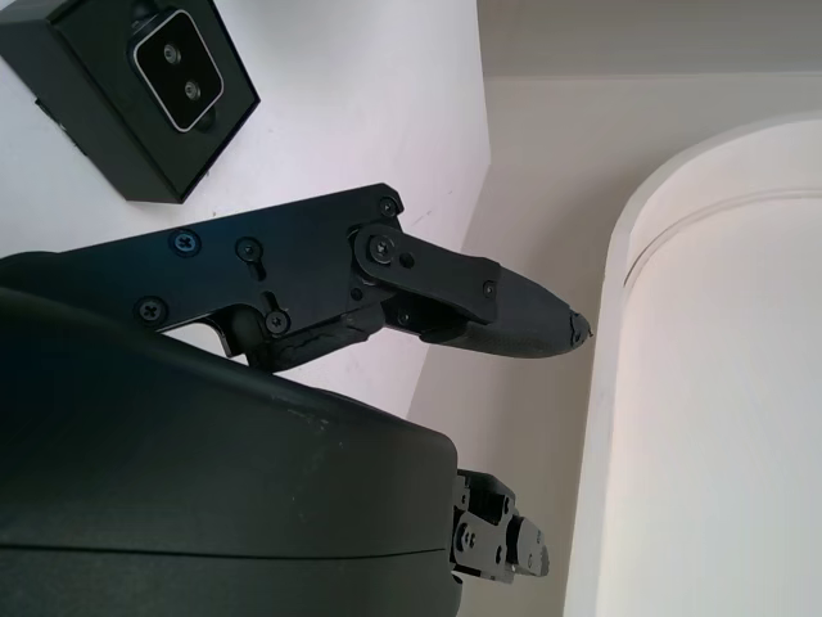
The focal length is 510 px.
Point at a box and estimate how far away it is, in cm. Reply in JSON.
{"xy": [129, 95], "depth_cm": 21.3}
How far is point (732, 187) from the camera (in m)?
1.061
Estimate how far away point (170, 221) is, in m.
0.292
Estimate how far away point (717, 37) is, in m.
1.187
